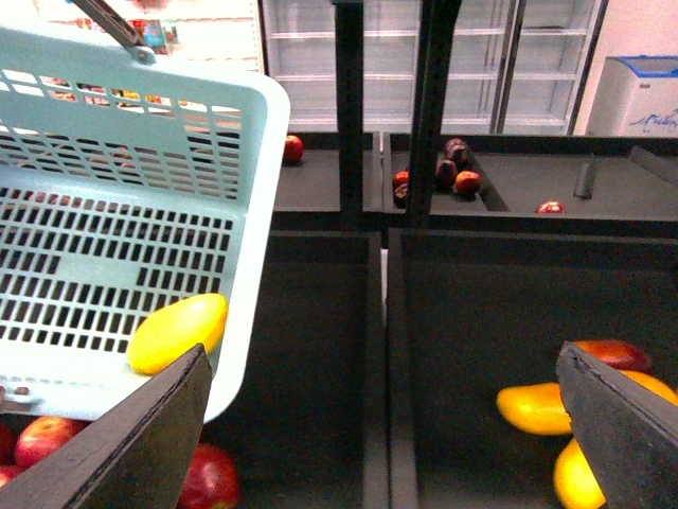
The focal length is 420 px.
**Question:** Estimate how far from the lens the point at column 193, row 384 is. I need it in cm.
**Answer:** The camera is 8.9 cm from the point at column 193, row 384.

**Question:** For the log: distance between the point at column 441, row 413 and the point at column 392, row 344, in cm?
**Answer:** Just about 11.0 cm.

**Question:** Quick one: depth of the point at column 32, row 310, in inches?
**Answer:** Close to 18.0 in.

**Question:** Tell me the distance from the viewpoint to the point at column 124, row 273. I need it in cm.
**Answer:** The depth is 48.6 cm.

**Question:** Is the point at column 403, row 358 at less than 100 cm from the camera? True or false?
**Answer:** true

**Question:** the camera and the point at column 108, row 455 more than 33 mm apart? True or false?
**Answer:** true

